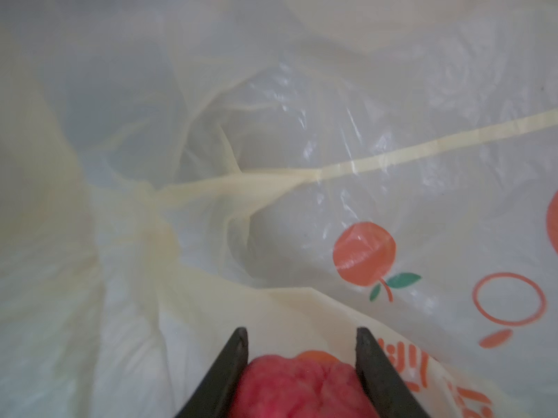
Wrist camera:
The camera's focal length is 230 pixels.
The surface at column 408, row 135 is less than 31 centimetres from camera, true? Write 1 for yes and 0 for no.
1
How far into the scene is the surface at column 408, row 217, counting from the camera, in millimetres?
156 millimetres
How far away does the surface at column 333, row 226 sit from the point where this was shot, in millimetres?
155 millimetres
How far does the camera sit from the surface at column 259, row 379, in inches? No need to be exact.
3 inches
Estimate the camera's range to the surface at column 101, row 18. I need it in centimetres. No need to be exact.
23 centimetres
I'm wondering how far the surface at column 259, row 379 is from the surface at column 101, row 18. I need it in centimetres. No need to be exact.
31 centimetres
